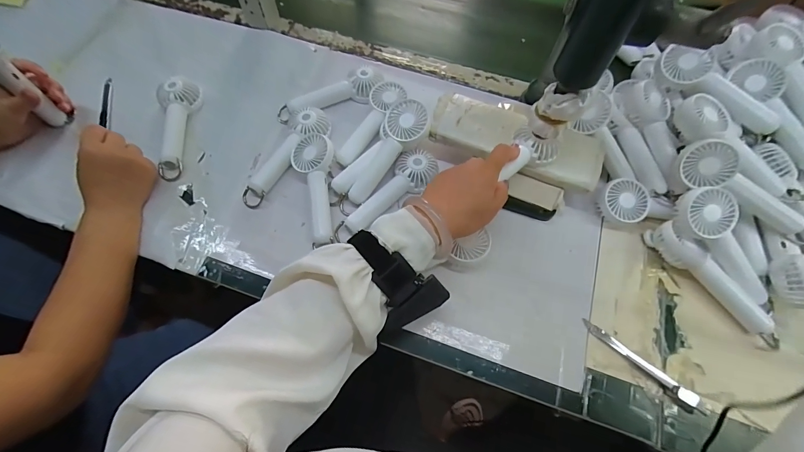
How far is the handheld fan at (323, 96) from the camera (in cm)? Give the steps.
Edges: (281, 122), (382, 75)
Actual size across the line of sight ≈ 16.5 cm
Apparent size = sqrt((382 - 281)^2 + (122 - 75)^2) = 111 px
Focal length ≈ 350 px
Depth = focal length * actual size / apparent size = 350 * 16.5 / 111 = 52.0 cm
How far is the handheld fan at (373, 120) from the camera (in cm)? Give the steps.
Edges: (397, 82), (335, 159)
Actual size across the line of sight ≈ 14.0 cm
Apparent size = sqrt((397 - 335)^2 + (159 - 82)^2) = 99 px
Depth = focal length * actual size / apparent size = 350 * 14.0 / 99 = 49.5 cm
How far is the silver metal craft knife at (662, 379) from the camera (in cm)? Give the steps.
Edges: (588, 331), (708, 414)
Actual size across the line of sight ≈ 15.7 cm
Apparent size = sqrt((708 - 588)^2 + (414 - 331)^2) = 146 px
Depth = focal length * actual size / apparent size = 350 * 15.7 / 146 = 37.6 cm
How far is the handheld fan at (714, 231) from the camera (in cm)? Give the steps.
Edges: (674, 217), (768, 299)
Actual size across the line of sight ≈ 14.2 cm
Apparent size = sqrt((768 - 674)^2 + (299 - 217)^2) = 125 px
Depth = focal length * actual size / apparent size = 350 * 14.2 / 125 = 39.8 cm
